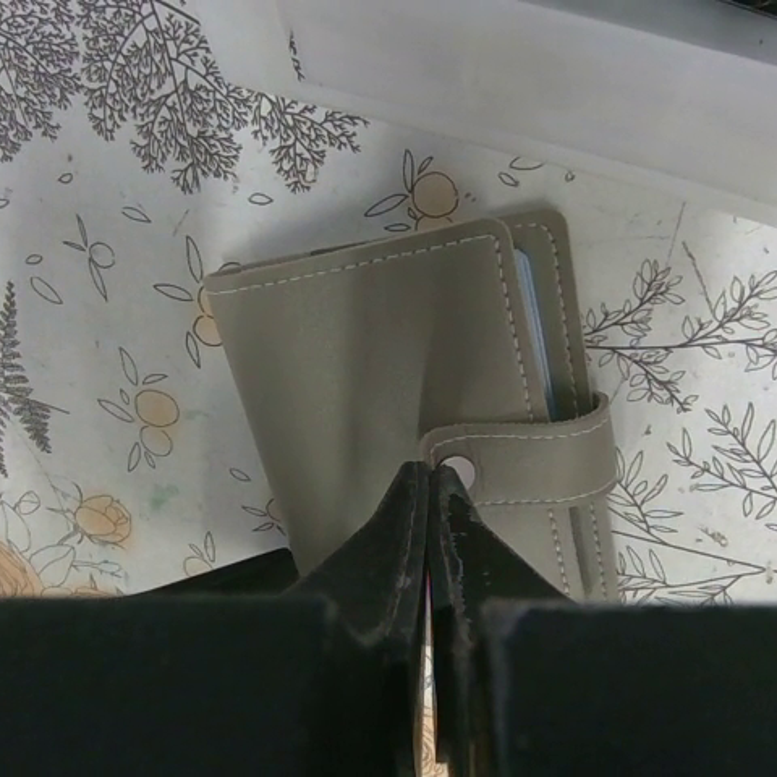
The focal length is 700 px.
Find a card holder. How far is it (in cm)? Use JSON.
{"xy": [405, 343], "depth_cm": 15.3}
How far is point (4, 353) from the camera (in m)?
0.190
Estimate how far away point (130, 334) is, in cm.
18.0
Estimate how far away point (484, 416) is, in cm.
15.4
